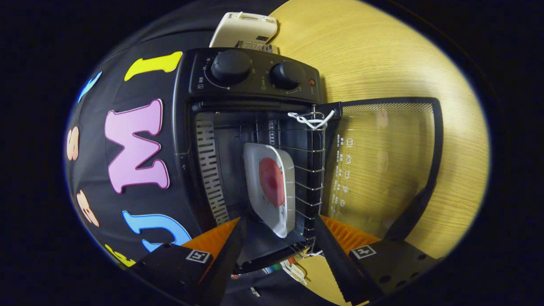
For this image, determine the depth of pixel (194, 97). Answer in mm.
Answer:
Somewhere near 101 millimetres.
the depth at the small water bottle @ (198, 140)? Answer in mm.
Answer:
The camera can't see the small water bottle from here.
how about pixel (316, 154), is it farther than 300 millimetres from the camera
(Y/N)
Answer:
N
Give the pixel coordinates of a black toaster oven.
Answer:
(254, 74)
